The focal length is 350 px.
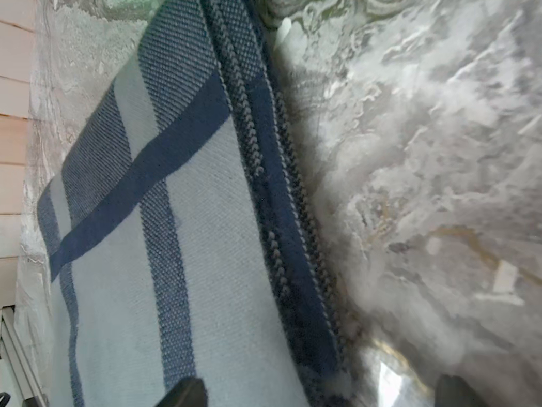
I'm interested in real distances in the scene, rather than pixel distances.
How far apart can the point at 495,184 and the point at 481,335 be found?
38 millimetres

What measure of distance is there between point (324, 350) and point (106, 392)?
0.17 meters

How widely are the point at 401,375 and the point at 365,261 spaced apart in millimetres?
35

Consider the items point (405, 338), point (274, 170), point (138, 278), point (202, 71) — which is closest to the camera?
point (405, 338)

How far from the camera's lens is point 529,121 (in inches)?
3.02

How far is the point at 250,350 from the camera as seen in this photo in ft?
0.43

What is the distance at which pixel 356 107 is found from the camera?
117 mm

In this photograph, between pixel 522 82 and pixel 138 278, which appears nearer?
pixel 522 82

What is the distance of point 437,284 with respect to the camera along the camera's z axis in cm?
9.5

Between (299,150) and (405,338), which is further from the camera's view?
(299,150)

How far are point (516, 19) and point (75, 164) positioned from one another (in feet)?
0.89

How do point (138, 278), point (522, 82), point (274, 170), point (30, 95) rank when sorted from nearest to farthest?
point (522, 82) < point (274, 170) < point (138, 278) < point (30, 95)

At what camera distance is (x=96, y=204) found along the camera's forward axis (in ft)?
0.78

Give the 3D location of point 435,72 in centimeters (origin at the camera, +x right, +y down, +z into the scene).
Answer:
(4.9, -3.6, 9.5)

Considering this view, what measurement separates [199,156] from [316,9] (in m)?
0.07

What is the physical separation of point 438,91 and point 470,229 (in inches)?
1.51

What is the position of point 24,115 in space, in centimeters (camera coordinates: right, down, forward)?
(-34.5, -11.9, 56.4)

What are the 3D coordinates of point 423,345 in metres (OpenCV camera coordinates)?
(0.046, 0.040, 0.098)

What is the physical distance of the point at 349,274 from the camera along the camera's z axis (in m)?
0.12

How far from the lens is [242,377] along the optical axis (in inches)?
5.29

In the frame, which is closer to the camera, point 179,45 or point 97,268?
point 179,45

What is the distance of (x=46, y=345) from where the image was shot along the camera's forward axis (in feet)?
1.39

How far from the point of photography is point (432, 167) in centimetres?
9.6
